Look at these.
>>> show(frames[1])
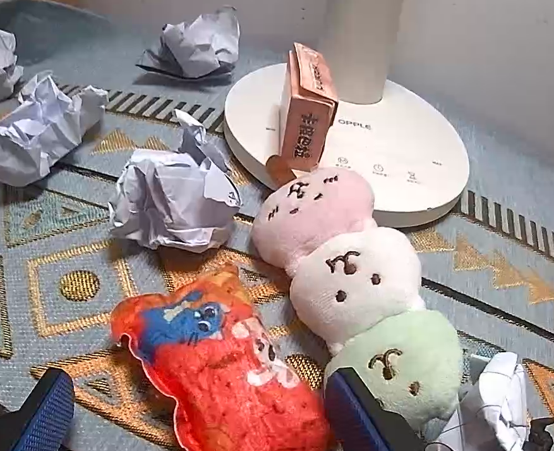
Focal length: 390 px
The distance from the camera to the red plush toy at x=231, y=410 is 10.3cm.
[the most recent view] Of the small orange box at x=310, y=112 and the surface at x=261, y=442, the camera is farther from the small orange box at x=310, y=112.
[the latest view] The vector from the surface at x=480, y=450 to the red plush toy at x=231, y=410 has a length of 7.3cm.
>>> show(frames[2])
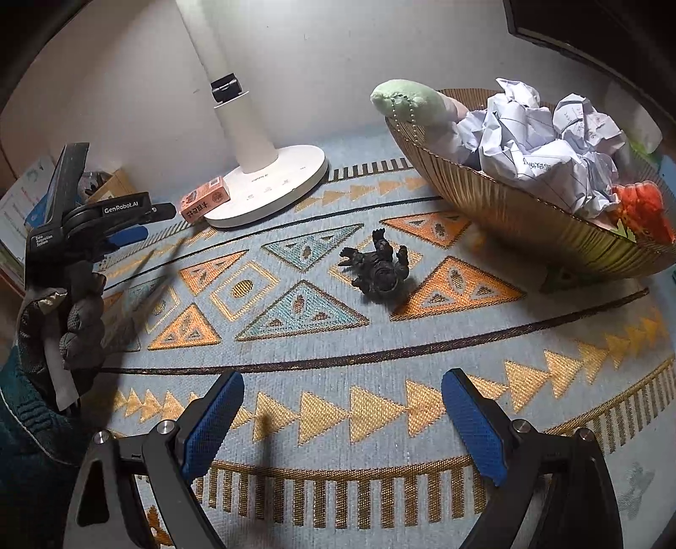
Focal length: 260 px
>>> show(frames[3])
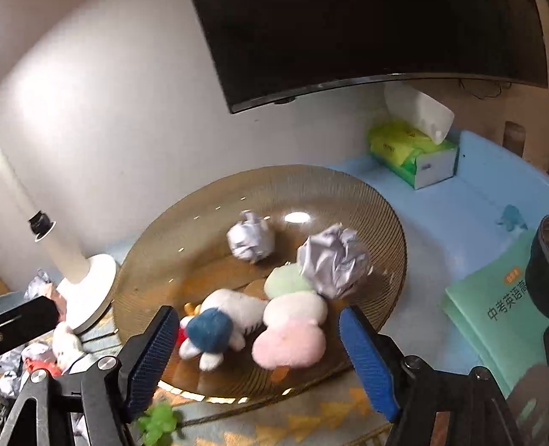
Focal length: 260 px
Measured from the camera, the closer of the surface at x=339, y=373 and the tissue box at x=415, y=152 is the surface at x=339, y=373.
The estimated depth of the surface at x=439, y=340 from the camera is 17.6cm.
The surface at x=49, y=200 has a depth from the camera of 31.3cm.
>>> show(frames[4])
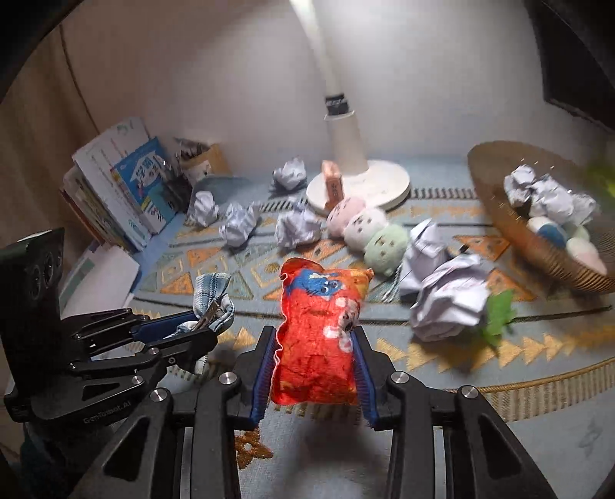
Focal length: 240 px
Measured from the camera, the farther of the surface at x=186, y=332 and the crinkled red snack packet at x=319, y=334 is the surface at x=186, y=332.
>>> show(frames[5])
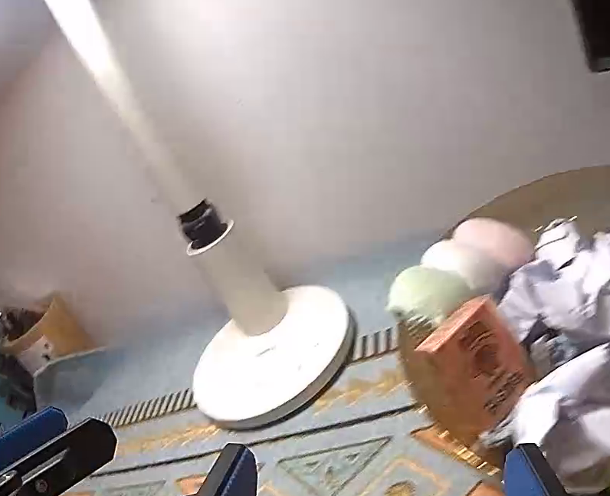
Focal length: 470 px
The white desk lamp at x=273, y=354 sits 39.4cm from the camera.
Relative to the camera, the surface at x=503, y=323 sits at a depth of 22.1cm.
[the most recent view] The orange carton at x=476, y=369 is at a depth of 21.2cm.
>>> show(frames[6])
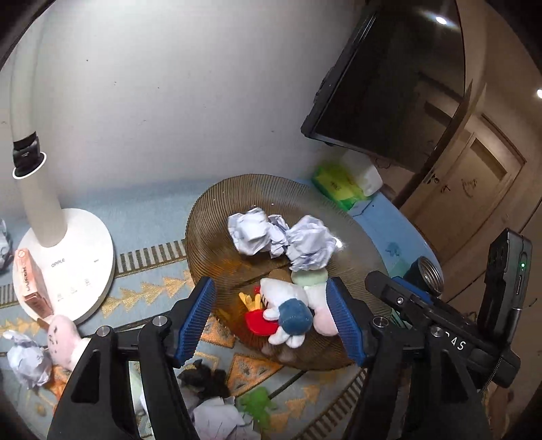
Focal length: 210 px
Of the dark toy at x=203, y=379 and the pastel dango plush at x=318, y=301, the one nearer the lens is the dark toy.
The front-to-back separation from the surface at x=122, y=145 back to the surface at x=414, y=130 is 20.7cm.
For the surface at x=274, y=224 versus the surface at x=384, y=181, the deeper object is the surface at x=384, y=181.
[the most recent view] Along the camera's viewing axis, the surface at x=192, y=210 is 19.8cm out.
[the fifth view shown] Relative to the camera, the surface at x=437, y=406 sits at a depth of 21.7cm.
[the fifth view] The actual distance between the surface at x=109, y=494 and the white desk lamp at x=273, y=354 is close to 20.7cm.
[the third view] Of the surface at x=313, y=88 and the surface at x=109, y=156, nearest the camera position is the surface at x=313, y=88.
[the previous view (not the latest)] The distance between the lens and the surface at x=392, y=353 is 35.1cm.
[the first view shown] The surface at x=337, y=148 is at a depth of 20.9cm.
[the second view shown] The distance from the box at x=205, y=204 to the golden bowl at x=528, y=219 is 28.5cm.
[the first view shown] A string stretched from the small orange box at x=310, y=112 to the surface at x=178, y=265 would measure 8.9cm.
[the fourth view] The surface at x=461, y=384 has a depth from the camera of 13.4cm.
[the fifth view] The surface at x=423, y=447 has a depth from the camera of 26.8cm.
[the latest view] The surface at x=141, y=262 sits 20.8cm from the camera.
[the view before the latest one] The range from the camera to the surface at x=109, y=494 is 36.8cm.
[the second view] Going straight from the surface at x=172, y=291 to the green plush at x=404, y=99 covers 24.7cm.
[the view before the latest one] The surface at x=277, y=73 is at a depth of 38.7cm.
